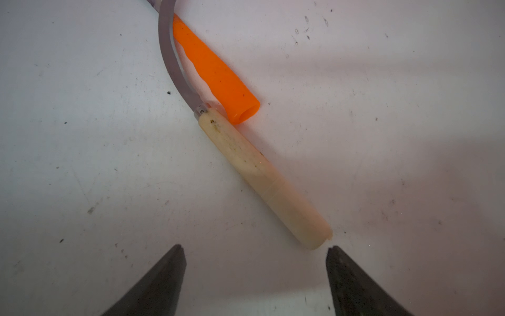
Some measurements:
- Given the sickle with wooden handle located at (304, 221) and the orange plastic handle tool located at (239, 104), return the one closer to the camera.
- The sickle with wooden handle.
